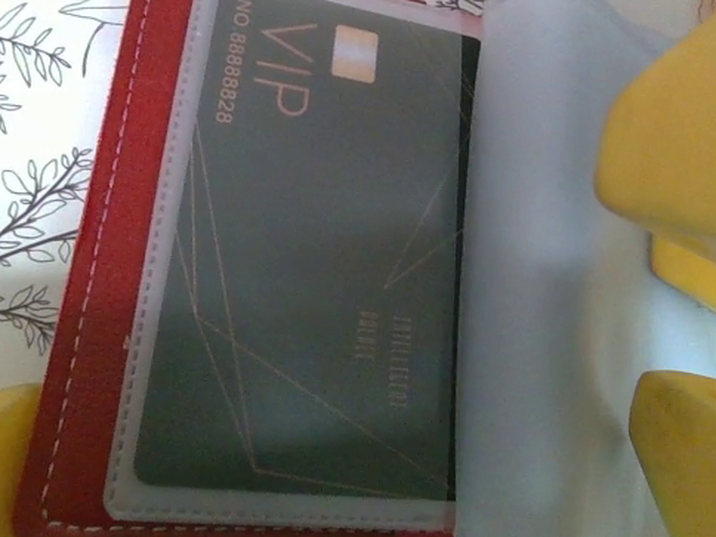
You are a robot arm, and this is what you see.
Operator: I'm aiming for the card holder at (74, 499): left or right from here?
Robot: left
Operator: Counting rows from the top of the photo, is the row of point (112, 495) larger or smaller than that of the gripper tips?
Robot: larger
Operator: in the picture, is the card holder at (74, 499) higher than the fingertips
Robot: no
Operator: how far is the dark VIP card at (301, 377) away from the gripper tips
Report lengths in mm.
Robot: 9
